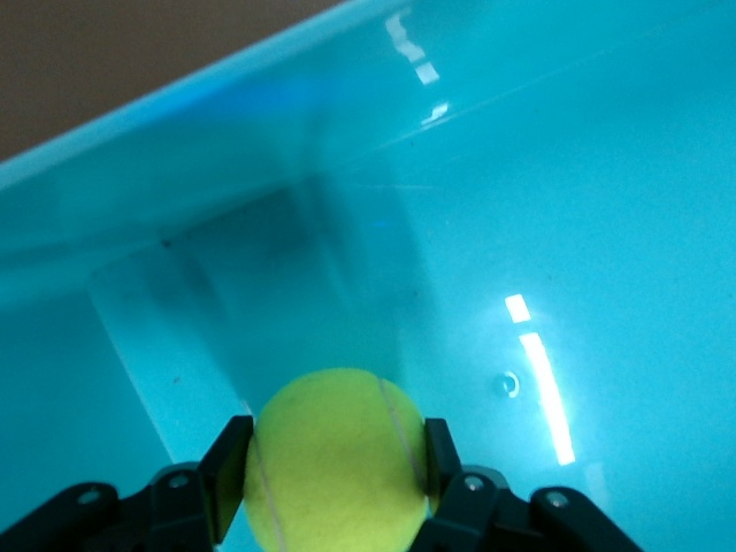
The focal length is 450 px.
Give the 3D distance separating the yellow-green tennis ball seen at (335, 461) and pixel (642, 216).

5.8 inches

Please tell me the depth of the yellow-green tennis ball seen at (335, 461) as seen from the camera.

5.2 inches

Determine whether pixel (628, 343) is positioned at a distance of less than 5.3 inches from the camera.

no

Say the depth of pixel (710, 189).

6.7 inches

